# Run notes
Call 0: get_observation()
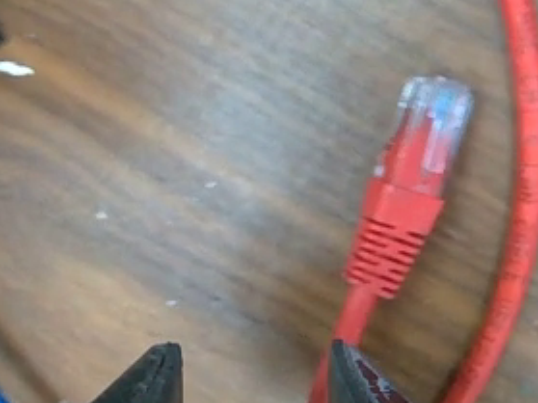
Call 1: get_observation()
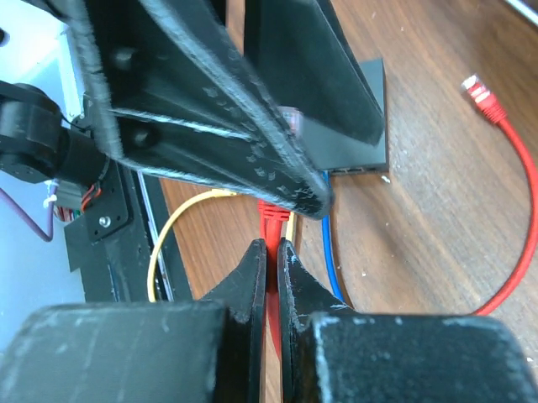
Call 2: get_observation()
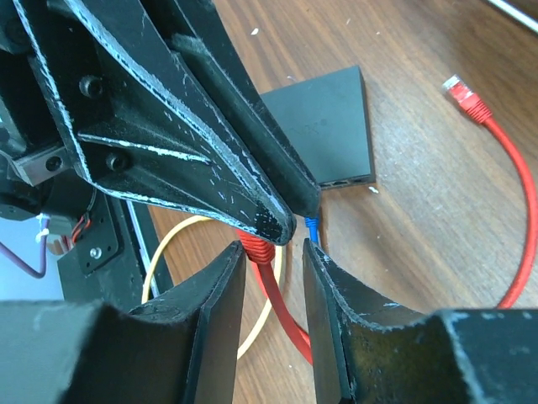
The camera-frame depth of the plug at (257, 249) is 5.3 inches.
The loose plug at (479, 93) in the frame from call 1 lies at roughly 10.4 inches from the camera.
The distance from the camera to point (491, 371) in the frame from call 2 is 1.2 inches.
